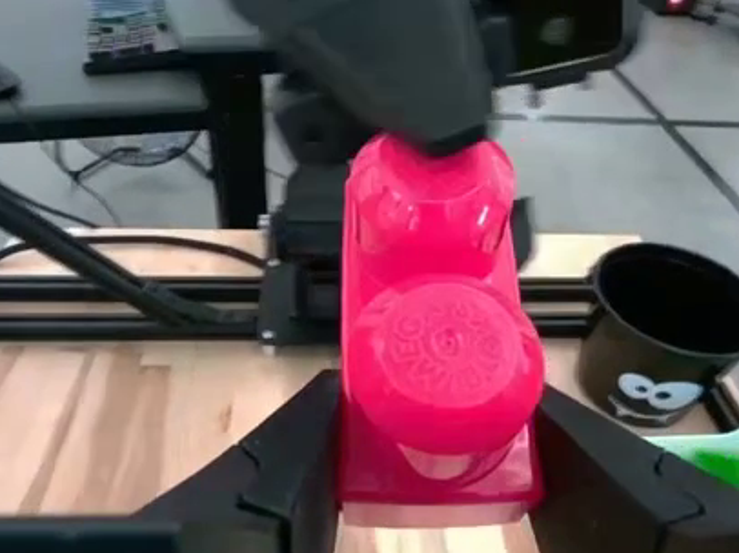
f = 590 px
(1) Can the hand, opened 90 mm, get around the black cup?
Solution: no
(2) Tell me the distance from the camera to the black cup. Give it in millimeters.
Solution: 570 mm
